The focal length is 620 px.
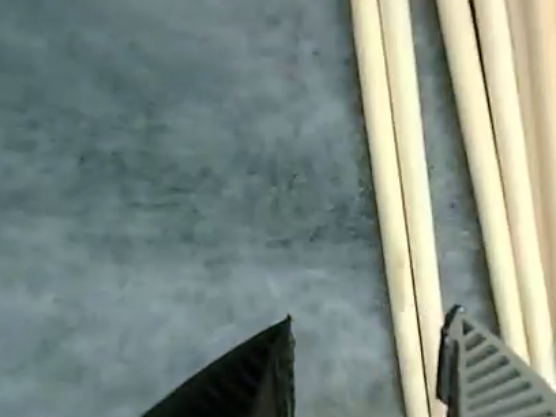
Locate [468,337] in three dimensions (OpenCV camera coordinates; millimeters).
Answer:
(36, 25, 115)

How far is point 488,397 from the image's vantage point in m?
0.10

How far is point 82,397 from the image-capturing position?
0.16m

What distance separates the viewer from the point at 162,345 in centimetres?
15.6

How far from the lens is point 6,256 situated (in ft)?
0.48

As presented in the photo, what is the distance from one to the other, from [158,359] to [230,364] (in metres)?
0.05

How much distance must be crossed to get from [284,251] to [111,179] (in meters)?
0.04

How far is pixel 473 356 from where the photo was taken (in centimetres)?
11.0

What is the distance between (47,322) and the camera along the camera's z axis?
0.504ft

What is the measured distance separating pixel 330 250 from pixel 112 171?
5.2cm

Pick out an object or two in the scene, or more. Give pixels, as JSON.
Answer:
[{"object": "outermost chopsticks", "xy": [399, 247]}]

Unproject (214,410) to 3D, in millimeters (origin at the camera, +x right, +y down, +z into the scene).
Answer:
(-11, 34, 103)

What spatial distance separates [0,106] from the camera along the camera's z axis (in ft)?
0.44

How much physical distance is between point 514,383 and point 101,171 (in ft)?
0.31

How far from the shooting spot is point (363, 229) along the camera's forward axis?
0.467 feet
